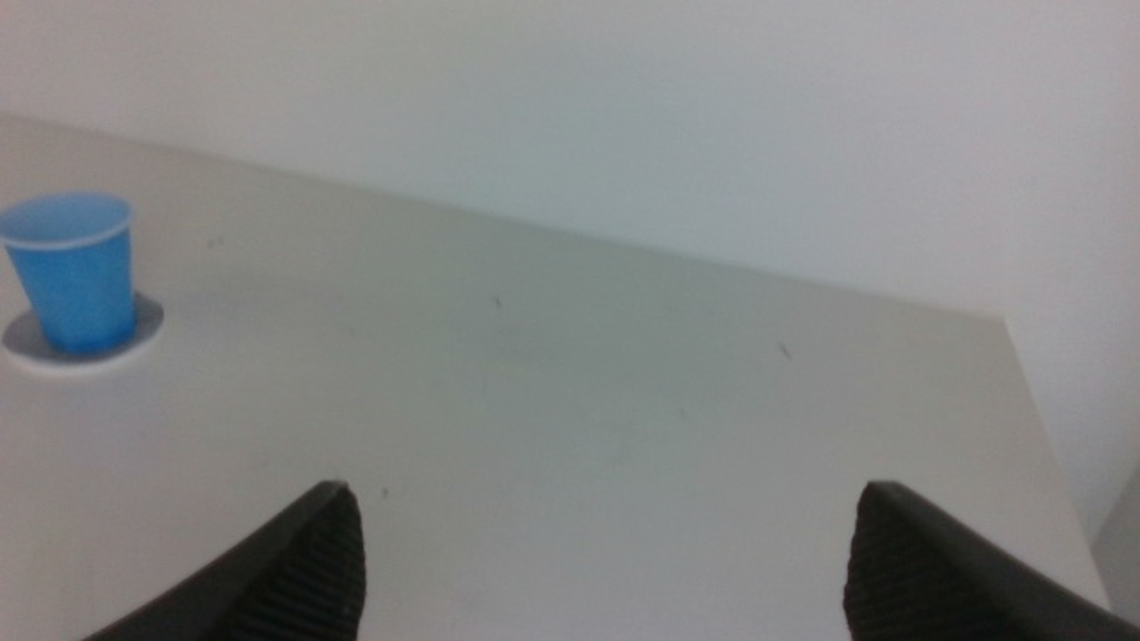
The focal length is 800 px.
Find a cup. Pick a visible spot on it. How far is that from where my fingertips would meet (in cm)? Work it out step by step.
Where the fingertips would meet: pixel (607, 541), depth ~ 11.9 cm
Cup: pixel (65, 230), depth ~ 46.6 cm
Ahead = object depth - fingertip depth = 46.6 - 11.9 = 34.7 cm
Right of the fingertips ~ -29.2 cm
Down from the fingertips ~ -8.6 cm
Total distance = sqrt(ahead**2 + right**2 + down**2) = sqrt(34.7**2 + (-29.2)**2 + (-8.6)**2) = 46.2 cm
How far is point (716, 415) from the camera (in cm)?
49.2
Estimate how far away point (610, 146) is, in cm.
64.7
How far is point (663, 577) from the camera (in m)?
0.38
